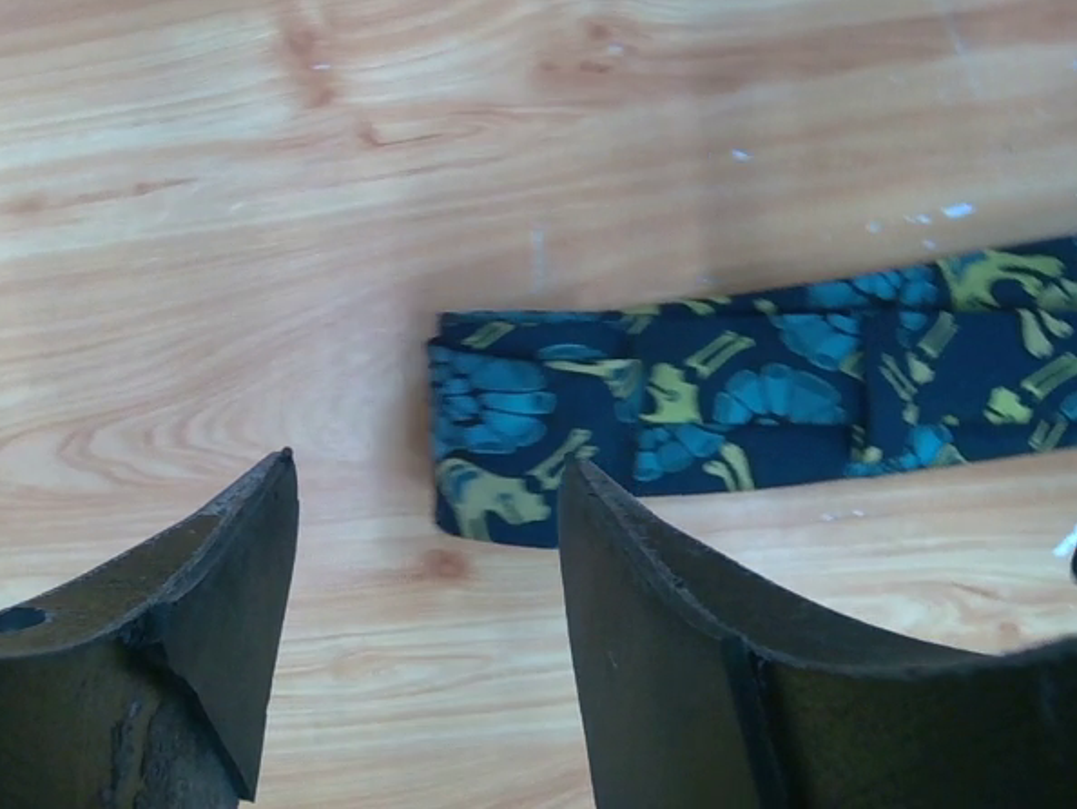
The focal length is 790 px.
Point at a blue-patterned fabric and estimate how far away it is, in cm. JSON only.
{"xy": [994, 354], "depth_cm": 23.3}
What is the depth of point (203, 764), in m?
0.086
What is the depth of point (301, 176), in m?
0.252
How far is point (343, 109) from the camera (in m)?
0.249
